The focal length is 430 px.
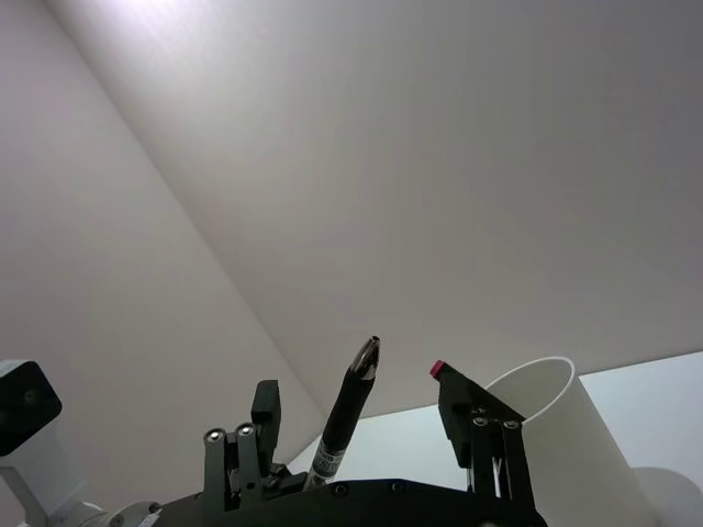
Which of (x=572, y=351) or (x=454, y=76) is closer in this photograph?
(x=454, y=76)

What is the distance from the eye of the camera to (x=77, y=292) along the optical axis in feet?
2.362

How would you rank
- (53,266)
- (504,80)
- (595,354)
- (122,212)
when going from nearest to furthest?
(504,80), (595,354), (53,266), (122,212)

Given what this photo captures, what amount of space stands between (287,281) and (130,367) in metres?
0.313

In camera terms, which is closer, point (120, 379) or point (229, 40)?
point (229, 40)

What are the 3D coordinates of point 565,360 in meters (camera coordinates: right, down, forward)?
(0.145, 0.065, 0.288)

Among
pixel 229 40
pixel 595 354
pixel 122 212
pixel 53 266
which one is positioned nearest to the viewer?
pixel 595 354

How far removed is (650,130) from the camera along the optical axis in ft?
1.152

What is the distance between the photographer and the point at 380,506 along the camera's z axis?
0.326 feet

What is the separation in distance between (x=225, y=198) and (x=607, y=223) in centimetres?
66.5

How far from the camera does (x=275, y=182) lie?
722mm

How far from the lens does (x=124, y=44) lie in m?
0.838

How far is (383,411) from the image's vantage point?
807 mm

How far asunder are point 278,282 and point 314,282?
0.392ft

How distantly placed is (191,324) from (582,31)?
0.760m

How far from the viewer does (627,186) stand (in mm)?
381

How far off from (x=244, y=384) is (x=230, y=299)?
0.581 ft

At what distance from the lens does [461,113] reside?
18.00 inches

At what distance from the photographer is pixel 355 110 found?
550mm

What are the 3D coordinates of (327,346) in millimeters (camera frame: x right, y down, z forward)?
(-39, 161, 843)

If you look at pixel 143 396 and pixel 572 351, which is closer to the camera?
pixel 572 351

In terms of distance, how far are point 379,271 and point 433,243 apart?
0.118 meters

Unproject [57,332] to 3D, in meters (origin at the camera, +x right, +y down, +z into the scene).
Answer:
(-0.460, 0.108, 0.679)
